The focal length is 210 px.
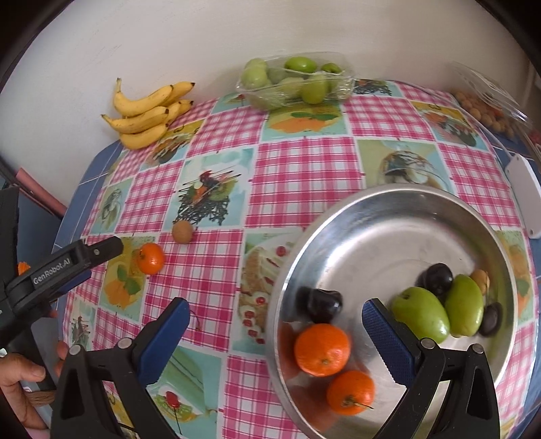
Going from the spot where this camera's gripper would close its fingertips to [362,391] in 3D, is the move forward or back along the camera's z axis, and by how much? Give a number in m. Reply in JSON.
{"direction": "back", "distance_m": 0.024}

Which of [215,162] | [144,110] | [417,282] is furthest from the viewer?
[144,110]

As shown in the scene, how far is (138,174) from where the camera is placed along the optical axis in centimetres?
32.2

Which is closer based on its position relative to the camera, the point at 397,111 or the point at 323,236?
the point at 323,236

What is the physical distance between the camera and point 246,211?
8.80 inches

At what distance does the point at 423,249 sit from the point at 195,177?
0.290m

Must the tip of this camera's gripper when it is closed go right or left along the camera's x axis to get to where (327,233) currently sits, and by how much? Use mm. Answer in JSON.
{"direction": "right", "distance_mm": 41}

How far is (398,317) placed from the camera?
125 millimetres

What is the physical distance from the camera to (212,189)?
25.0 cm

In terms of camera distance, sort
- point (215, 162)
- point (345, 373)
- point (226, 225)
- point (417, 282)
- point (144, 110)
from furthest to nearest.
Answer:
point (144, 110) → point (215, 162) → point (226, 225) → point (417, 282) → point (345, 373)

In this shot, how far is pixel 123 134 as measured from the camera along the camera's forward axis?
353 millimetres

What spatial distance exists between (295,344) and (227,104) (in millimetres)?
418

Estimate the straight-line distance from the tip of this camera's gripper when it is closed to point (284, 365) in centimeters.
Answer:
5.5

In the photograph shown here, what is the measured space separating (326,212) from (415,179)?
0.416ft

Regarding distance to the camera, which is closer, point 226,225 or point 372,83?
point 226,225

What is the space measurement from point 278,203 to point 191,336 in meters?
0.166

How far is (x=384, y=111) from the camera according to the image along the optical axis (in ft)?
0.788

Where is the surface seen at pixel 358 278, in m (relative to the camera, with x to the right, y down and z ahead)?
(0.073, 0.035, 0.167)

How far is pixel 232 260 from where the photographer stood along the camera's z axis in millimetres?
204

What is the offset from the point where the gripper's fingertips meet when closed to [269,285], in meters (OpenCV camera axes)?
(-0.005, 0.007, 0.056)

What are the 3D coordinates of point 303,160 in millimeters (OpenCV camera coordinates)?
(35, -91, 231)

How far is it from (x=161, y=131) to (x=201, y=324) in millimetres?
380

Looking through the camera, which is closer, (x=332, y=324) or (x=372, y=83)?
(x=332, y=324)

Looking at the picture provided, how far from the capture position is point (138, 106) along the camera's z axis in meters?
0.302

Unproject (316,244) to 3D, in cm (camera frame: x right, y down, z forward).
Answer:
(3.4, 0.5, 16.1)

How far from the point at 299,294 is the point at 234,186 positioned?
0.495ft

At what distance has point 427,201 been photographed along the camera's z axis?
150mm
